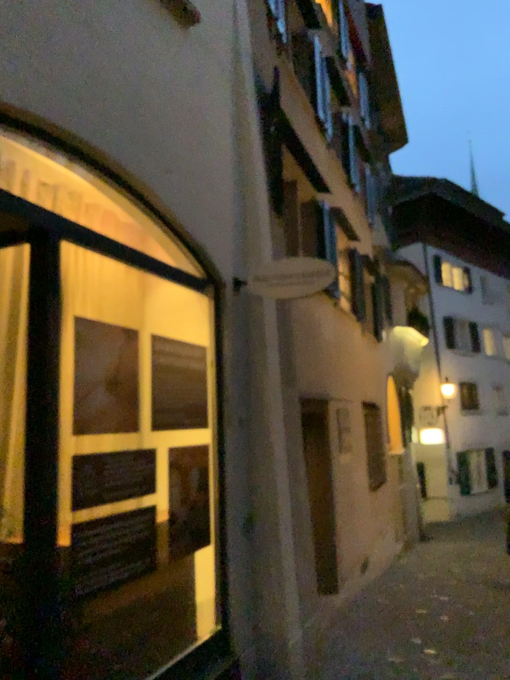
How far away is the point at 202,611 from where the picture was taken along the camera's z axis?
3.37 m

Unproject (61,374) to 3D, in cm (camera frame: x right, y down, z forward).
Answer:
(-80, 17, 238)

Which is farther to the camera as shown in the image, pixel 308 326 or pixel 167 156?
pixel 308 326

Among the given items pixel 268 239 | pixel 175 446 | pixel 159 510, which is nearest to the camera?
pixel 159 510

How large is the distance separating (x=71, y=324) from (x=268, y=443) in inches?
77.3

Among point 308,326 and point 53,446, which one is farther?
point 308,326

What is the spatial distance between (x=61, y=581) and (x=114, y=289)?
2.00 m

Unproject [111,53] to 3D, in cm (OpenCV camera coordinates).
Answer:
(-71, -139, 284)

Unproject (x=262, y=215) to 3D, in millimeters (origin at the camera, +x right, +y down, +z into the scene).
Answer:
(69, -890, 4332)

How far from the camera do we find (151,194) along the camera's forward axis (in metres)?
3.12

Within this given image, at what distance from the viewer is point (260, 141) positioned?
4613 millimetres

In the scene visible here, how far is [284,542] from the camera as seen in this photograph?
398 centimetres

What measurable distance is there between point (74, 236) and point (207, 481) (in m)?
1.71

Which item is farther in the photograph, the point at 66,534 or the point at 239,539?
the point at 239,539

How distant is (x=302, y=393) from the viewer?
4.59 metres

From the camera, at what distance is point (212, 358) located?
3.70m

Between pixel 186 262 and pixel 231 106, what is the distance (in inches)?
60.8

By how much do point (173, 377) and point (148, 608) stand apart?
1196mm

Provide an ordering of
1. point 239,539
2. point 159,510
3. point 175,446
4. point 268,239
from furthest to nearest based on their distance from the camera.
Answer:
point 268,239
point 239,539
point 175,446
point 159,510

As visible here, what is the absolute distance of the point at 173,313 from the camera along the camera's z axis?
3947 mm

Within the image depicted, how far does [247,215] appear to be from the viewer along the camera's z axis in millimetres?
4215

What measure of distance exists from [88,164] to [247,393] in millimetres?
1893

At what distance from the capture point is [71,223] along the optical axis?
8.37 feet
